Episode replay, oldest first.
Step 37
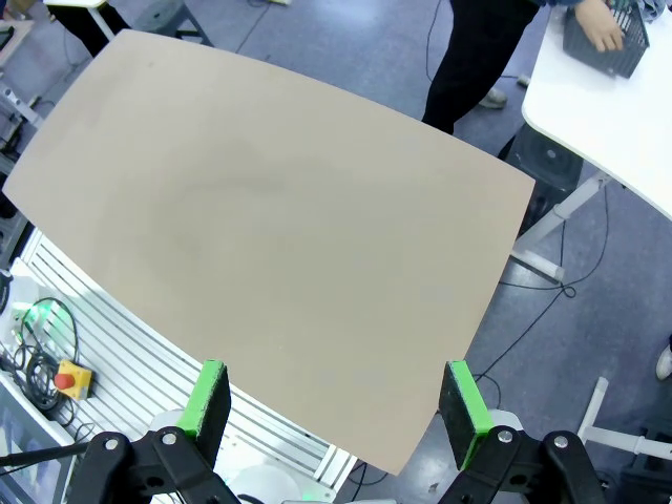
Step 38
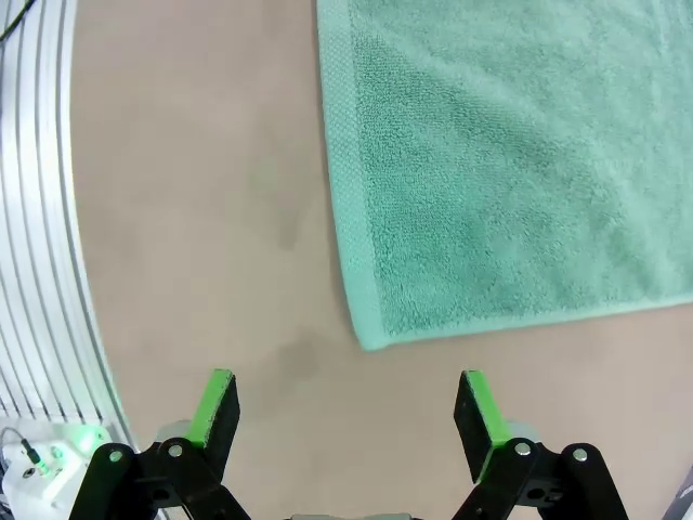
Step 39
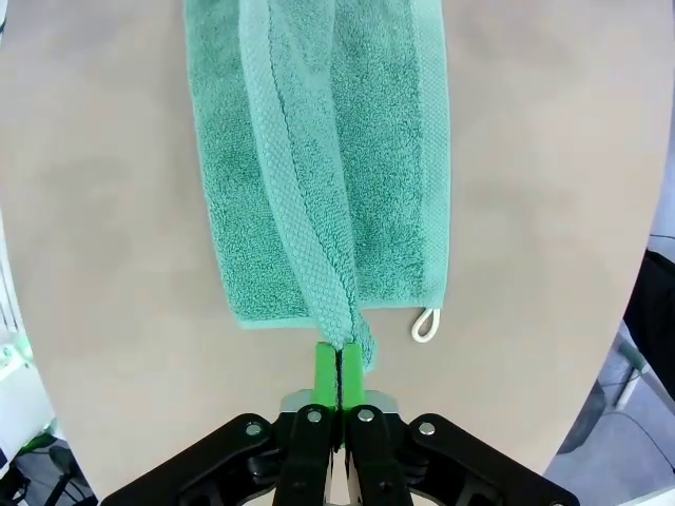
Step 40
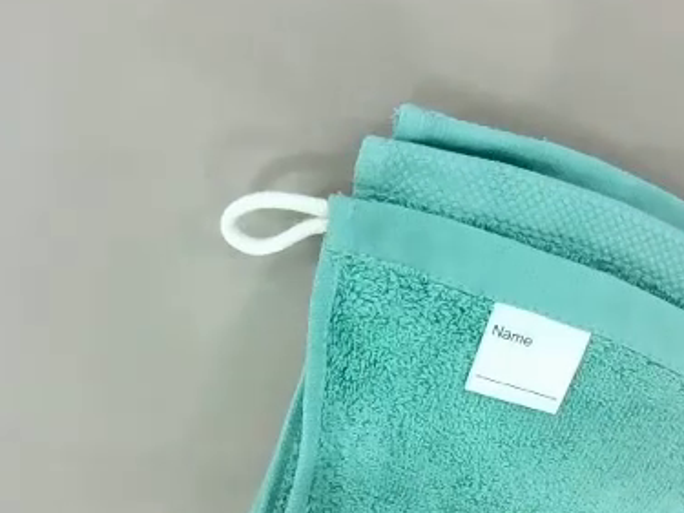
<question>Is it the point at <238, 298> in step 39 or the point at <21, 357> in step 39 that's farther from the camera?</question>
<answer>the point at <21, 357> in step 39</answer>
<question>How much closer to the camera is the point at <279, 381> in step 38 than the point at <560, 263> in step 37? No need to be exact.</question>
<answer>131 cm</answer>
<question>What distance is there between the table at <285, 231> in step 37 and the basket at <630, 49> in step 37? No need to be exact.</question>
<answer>approx. 95 cm</answer>
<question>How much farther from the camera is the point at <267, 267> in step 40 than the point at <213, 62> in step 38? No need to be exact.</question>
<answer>4 cm</answer>
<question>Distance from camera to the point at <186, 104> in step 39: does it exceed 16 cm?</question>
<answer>yes</answer>
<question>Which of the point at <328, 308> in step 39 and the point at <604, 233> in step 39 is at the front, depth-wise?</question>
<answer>the point at <328, 308> in step 39</answer>
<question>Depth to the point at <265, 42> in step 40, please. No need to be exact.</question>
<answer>approx. 19 cm</answer>
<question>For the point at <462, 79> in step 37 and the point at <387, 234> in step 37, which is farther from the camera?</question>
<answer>the point at <462, 79> in step 37</answer>
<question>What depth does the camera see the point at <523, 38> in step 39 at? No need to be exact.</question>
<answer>approx. 21 cm</answer>
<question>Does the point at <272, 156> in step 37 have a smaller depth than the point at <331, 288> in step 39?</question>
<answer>no</answer>
